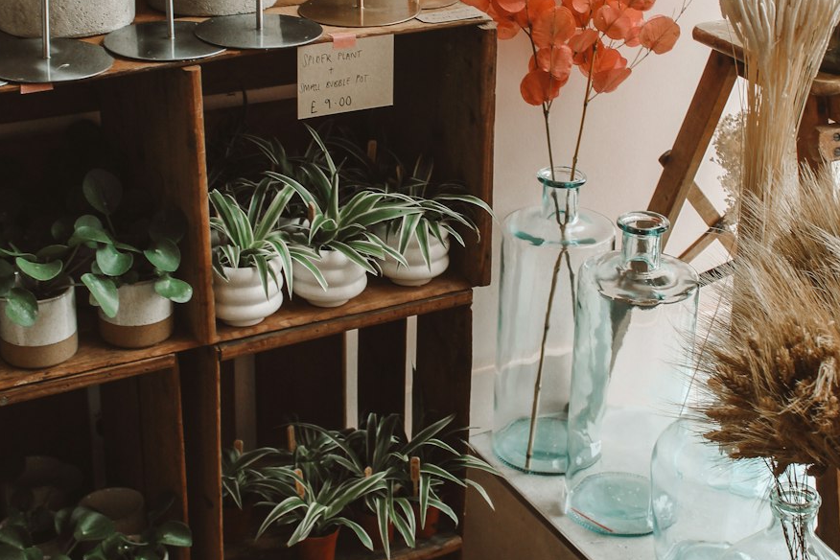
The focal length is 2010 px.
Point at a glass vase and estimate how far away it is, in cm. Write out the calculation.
Location: (625, 373)
Edges: (605, 534), (651, 212)
Span in pixels = sqrt((651 - 605)**2 + (534 - 212)**2) = 325 px
Actual span ~ 28.1 cm
Depth = focal length * actual span / span in pixels = 2010 * 28.1 / 325 = 173.8 cm
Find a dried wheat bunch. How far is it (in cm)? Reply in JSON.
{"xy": [777, 41], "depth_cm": 157.2}
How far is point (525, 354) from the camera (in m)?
1.84
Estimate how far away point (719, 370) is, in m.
1.29
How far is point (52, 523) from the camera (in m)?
1.54
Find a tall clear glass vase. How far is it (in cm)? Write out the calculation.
Location: (539, 321)
Edges: (522, 468), (559, 166)
Span in pixels = sqrt((559 - 522)**2 + (468 - 166)**2) = 304 px
Actual span ~ 27.6 cm
Depth = focal length * actual span / span in pixels = 2010 * 27.6 / 304 = 182.5 cm
